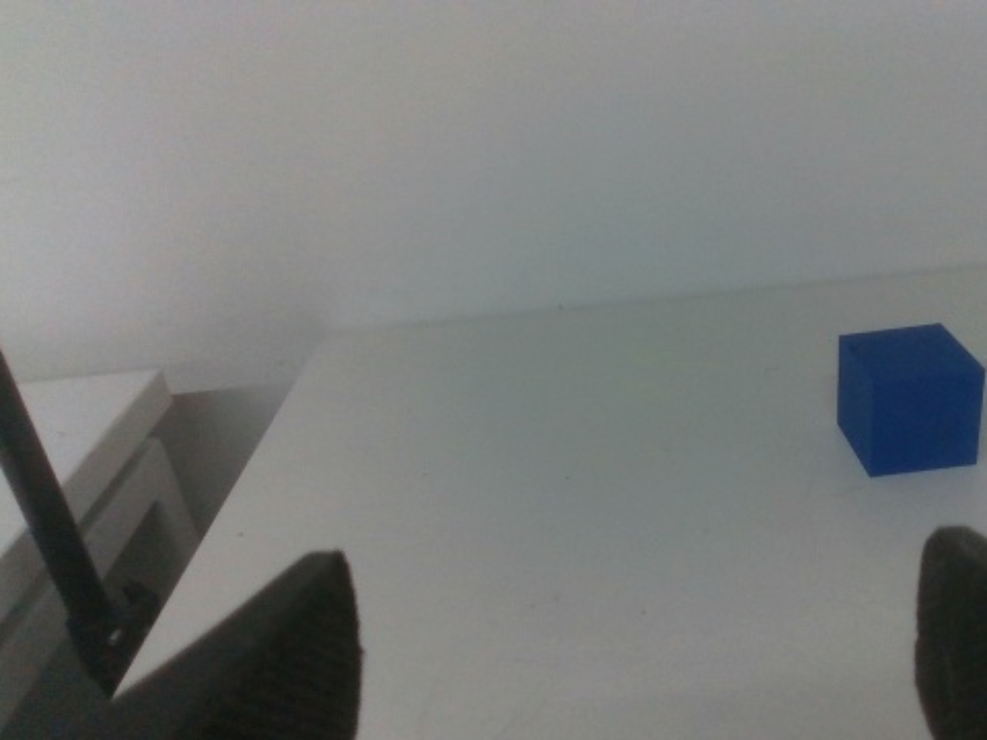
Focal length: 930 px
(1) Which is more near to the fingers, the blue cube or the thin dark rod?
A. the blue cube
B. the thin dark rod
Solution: A
